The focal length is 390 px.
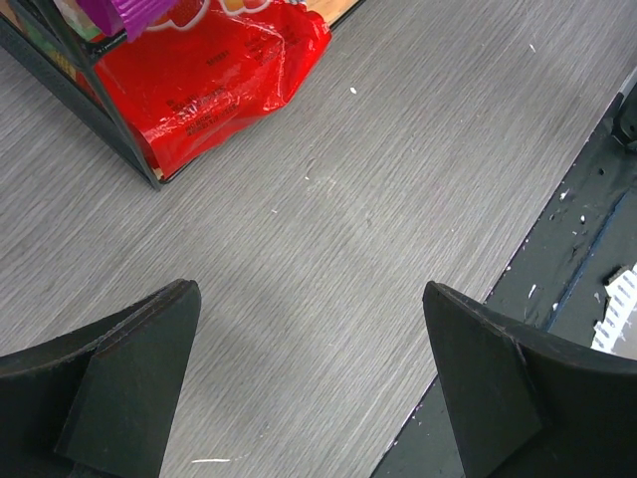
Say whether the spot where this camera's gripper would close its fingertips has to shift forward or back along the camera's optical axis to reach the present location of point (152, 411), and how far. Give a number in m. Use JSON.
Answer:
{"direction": "back", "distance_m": 0.042}

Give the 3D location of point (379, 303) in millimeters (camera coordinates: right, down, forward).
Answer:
(45, 46, 292)

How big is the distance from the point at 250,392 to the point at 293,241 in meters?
0.106

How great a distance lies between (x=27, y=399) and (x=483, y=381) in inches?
3.75

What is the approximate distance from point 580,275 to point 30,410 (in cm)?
39.7

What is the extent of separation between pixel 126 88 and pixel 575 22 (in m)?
0.413

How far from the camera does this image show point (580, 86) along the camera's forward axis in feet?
1.208

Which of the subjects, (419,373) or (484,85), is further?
(484,85)

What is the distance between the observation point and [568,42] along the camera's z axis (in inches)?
14.54

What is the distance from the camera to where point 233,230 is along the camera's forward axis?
268 millimetres

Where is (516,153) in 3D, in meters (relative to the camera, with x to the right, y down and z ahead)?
(0.172, -0.076, 0.340)

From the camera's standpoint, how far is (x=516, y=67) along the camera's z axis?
0.349 metres

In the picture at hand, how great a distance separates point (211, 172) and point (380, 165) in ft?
0.417

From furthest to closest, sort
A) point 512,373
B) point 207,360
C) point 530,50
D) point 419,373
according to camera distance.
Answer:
point 530,50 → point 419,373 → point 207,360 → point 512,373

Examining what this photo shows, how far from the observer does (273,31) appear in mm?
223

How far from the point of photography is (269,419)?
0.262 meters

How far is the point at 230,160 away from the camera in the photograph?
0.891 feet

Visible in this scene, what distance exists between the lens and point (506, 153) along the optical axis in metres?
0.337

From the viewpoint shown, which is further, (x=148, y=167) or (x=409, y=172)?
(x=409, y=172)

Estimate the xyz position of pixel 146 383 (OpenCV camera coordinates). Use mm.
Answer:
(-46, 38, 103)

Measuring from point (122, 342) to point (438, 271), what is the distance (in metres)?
0.259

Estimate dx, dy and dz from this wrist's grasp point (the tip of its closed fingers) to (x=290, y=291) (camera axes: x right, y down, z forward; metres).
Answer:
(-0.017, 0.017, 0.125)

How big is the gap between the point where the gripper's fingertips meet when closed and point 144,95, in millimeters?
128

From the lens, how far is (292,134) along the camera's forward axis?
28.6 centimetres

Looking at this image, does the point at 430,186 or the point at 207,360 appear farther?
the point at 430,186

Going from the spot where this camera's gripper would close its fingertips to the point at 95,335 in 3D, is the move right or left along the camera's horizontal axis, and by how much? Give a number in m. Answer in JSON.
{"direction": "left", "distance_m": 0.048}

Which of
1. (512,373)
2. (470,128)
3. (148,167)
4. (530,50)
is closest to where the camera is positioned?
(512,373)
